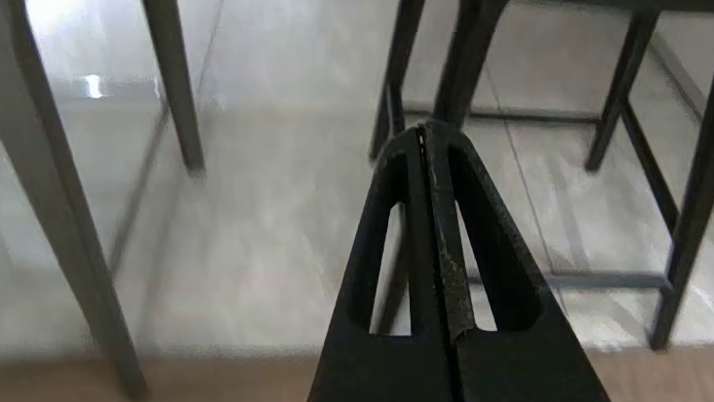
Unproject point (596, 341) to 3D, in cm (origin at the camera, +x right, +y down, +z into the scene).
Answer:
(34.0, 19.9, 89.6)

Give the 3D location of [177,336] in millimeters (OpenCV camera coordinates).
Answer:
(-245, 183, 874)

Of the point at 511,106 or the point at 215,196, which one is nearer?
the point at 215,196

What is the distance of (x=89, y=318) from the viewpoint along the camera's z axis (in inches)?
27.00

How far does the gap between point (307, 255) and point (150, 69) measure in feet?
1.942

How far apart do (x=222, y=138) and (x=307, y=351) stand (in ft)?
1.543

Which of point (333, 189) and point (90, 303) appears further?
point (333, 189)

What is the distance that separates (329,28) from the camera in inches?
56.78

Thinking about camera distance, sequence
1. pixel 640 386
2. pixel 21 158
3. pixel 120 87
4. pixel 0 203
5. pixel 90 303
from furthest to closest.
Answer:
pixel 120 87
pixel 0 203
pixel 640 386
pixel 90 303
pixel 21 158

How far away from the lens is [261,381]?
835 millimetres

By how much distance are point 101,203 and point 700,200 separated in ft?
2.872

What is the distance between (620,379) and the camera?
2.806 ft

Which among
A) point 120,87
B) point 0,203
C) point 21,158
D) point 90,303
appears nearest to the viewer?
point 21,158

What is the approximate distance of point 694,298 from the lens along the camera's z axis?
3.121 ft

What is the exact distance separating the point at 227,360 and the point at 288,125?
49.4cm

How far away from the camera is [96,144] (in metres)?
1.134

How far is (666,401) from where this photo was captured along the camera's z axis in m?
0.834

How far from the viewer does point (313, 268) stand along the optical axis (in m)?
0.963

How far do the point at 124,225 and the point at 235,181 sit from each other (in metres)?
0.193

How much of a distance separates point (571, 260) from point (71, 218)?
737 mm

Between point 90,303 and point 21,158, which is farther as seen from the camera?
point 90,303

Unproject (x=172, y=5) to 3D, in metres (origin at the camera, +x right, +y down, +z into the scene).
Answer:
(-0.254, -0.269, 0.855)

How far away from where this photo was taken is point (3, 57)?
456 mm
